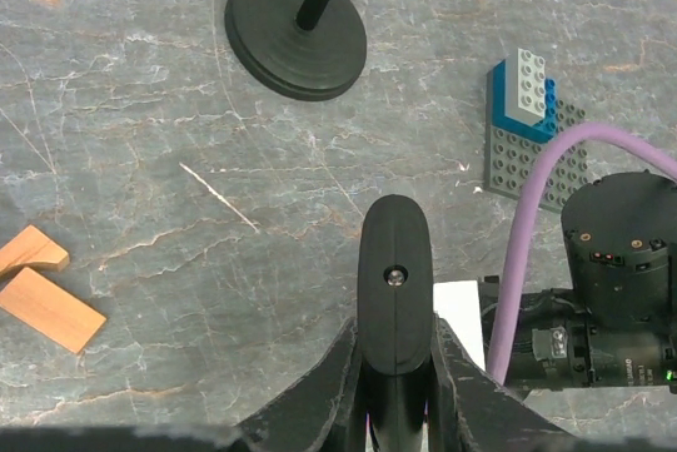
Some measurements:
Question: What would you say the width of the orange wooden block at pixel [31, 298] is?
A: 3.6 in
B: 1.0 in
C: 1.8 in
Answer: B: 1.0 in

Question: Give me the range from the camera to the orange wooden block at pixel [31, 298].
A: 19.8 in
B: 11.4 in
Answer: B: 11.4 in

